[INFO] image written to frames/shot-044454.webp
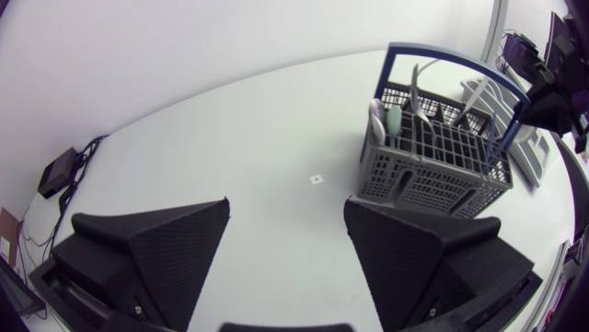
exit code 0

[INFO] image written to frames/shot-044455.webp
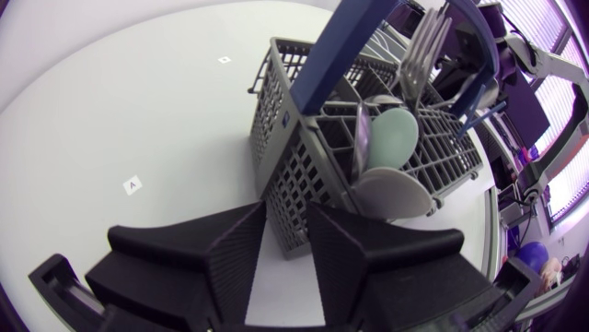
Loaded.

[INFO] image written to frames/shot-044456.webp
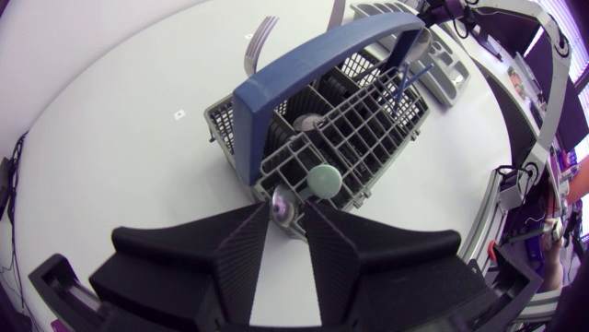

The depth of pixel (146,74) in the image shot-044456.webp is 13.6 inches.
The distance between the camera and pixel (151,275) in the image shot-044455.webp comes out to 1.4 inches.
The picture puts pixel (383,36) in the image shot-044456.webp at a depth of 4.1 inches.
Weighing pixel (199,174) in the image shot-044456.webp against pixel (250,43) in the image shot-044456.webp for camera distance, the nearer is pixel (250,43) in the image shot-044456.webp.
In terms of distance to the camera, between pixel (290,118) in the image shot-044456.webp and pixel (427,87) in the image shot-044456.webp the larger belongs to pixel (427,87) in the image shot-044456.webp.
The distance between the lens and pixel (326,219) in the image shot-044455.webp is 3.1 inches.
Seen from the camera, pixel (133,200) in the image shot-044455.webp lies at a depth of 5.9 inches.
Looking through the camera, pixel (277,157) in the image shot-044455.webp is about 5.7 inches away.
